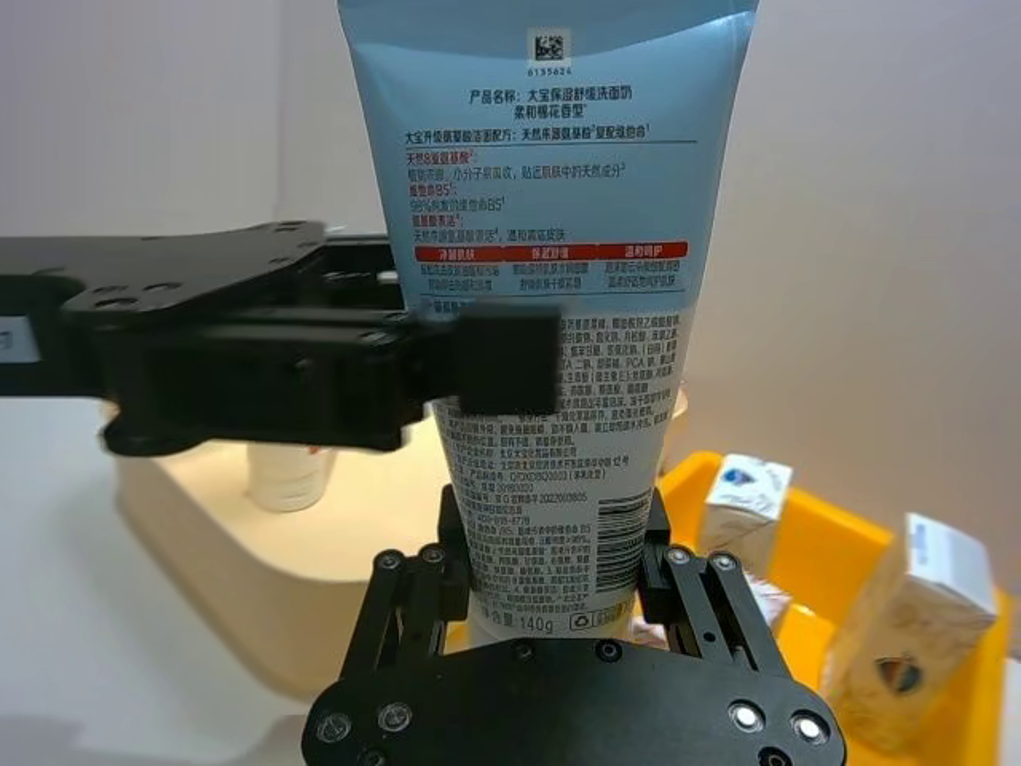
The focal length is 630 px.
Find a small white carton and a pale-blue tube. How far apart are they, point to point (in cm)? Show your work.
Small white carton: pixel (916, 621), depth ≈ 27.4 cm
Pale-blue tube: pixel (547, 136), depth ≈ 10.6 cm
Offset in the image plane ≈ 22.7 cm
Depth offset = 27.4 − 10.6 = 16.8 cm
Distance = √(offset in the image plane² + depth offset²) = √(22.7² + 16.8²) = 28.2 cm
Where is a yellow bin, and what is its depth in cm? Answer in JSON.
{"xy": [827, 551], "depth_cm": 37.4}
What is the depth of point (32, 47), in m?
0.592
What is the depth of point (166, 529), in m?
0.324
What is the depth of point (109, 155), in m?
0.675
